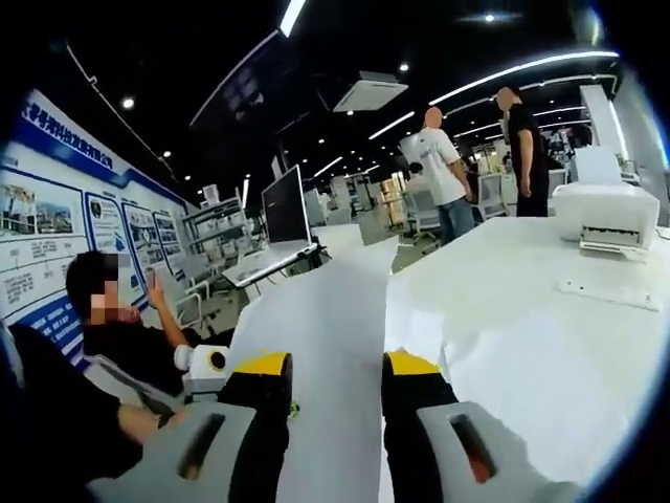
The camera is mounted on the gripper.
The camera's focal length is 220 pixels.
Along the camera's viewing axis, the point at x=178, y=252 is 11ft out.
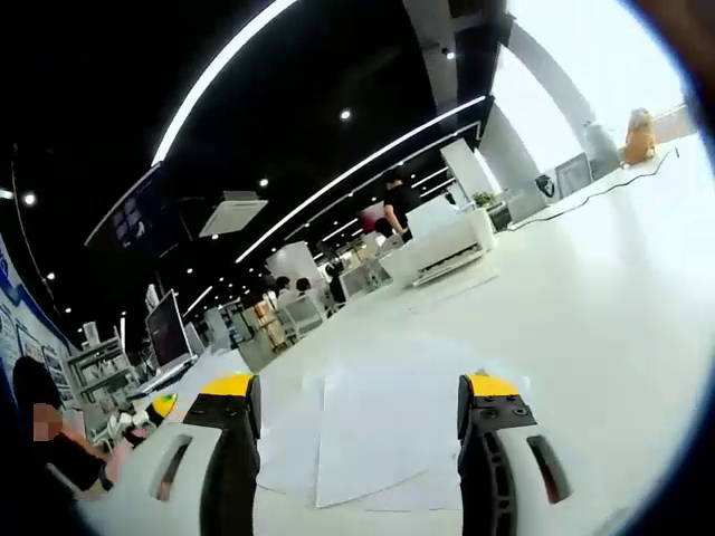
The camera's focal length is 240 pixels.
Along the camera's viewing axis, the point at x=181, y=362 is 2ft out.
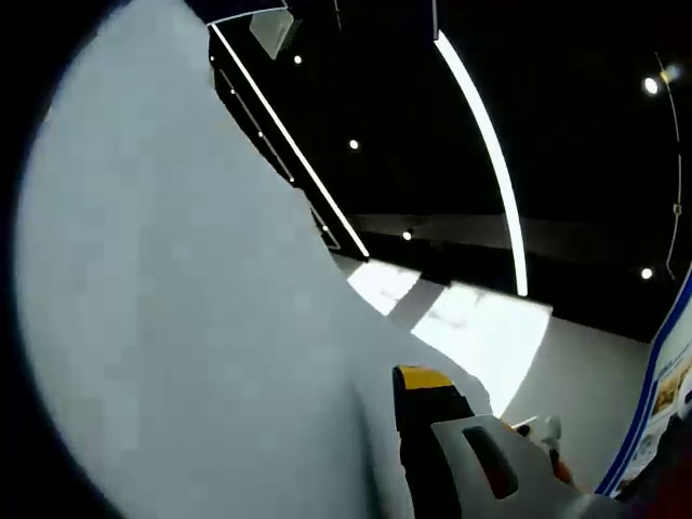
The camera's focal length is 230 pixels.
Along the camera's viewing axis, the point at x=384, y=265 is 16ft out.
